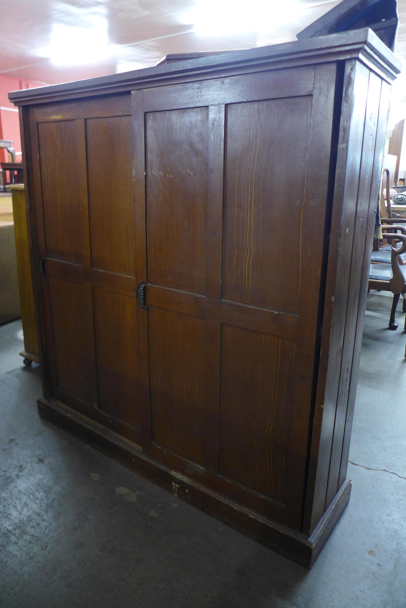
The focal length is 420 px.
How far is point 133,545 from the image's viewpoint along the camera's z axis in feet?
5.14

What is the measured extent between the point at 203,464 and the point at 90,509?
1.68 ft

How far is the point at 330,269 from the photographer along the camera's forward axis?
1223 mm

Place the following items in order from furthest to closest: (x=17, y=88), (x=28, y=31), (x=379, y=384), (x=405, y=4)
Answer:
(x=17, y=88)
(x=28, y=31)
(x=405, y=4)
(x=379, y=384)

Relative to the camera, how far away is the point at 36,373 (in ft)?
9.51

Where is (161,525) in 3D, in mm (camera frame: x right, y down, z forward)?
(-164, 882, 1656)

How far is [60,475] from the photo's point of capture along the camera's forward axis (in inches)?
75.9

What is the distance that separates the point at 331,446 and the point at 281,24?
6421 mm

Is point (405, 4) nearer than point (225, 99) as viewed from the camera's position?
No

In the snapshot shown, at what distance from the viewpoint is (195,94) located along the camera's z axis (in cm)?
137

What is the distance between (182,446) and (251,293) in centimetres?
77

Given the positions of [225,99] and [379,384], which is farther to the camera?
[379,384]

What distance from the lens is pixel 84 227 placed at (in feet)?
6.21

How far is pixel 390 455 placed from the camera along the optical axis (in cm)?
210

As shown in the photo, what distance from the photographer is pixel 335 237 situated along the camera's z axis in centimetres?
119

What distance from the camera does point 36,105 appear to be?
1.94m

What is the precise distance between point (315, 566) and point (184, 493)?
58 cm

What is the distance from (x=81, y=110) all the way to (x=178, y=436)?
1.44 m

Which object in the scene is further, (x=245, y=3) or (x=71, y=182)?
(x=245, y=3)

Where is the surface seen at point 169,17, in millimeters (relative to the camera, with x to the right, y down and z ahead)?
(-487, -4153, 6039)

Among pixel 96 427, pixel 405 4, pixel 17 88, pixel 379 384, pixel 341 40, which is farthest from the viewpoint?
pixel 17 88

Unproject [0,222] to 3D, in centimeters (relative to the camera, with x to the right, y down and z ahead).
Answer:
(-194, -78, 399)

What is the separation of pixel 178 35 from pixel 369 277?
5777mm
